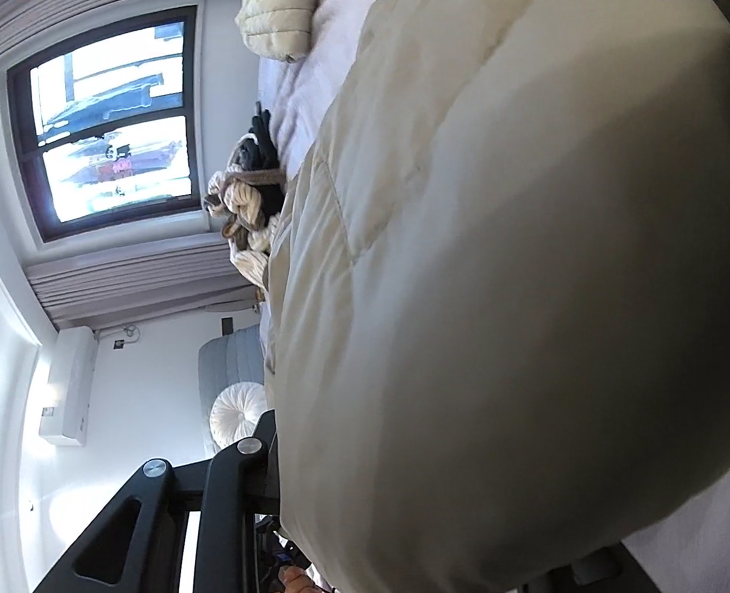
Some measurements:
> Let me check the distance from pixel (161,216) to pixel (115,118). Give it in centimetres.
around 76 centimetres
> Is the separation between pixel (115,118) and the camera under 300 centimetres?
yes
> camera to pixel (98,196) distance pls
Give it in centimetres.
around 148 centimetres
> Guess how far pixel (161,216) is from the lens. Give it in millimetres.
around 1740 millimetres
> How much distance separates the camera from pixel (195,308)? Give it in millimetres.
around 2064 millimetres
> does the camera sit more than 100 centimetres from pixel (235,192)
no
